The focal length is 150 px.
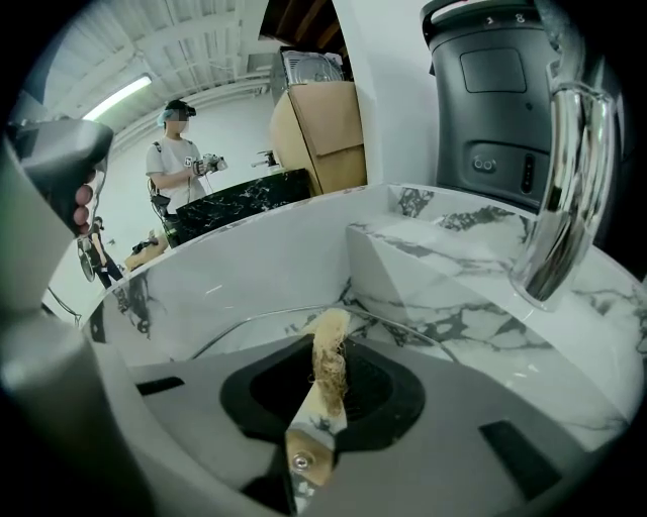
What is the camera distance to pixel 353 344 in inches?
3.54

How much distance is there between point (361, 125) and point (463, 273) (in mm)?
625

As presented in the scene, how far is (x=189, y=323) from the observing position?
0.479 ft

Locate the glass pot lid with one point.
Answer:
[405, 325]

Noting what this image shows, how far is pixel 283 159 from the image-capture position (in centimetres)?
71.5

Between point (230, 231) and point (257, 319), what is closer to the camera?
point (230, 231)

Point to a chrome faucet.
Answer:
(560,192)

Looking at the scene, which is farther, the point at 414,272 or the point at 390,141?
the point at 390,141

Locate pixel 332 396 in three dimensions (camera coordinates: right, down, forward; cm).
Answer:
(0.5, 9.8, 8.8)

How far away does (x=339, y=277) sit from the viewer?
0.23 meters

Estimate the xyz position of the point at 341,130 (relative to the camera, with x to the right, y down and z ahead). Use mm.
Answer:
(57, -450, 438)

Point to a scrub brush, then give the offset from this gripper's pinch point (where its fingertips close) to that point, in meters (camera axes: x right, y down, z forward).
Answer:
(329, 353), offset (0.010, 0.011, -0.012)

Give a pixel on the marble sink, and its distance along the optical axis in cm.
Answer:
(254, 263), 15.9 cm

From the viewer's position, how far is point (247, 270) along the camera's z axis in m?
0.16

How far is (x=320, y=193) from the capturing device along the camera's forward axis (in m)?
0.56

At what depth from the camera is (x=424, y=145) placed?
498 millimetres

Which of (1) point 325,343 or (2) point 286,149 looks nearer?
(1) point 325,343

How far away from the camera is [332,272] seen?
0.722ft

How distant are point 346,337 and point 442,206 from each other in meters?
0.17

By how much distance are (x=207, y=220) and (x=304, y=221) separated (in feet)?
1.67

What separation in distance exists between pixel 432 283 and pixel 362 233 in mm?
91
